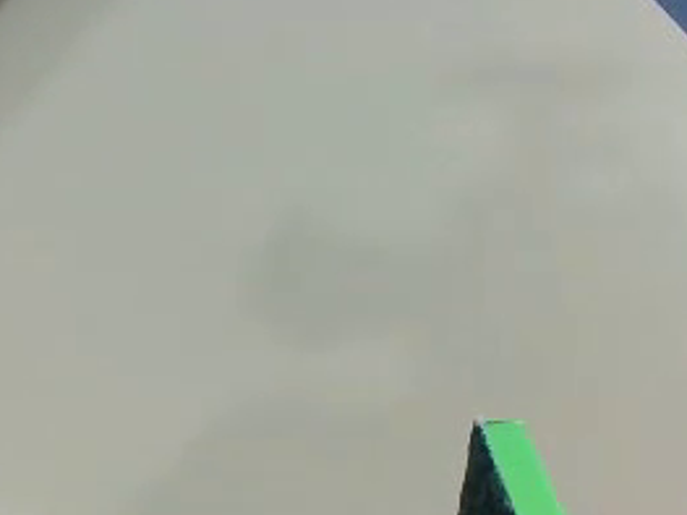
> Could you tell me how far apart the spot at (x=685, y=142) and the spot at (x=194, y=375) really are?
0.278 m
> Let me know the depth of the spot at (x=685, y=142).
0.472 m
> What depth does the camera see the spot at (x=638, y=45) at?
0.464 m
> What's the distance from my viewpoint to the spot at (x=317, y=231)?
0.405 m
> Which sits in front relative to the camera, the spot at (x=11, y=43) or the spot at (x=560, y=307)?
The spot at (x=11, y=43)
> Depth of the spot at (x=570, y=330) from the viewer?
0.446 m
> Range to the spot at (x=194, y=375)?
0.387 m
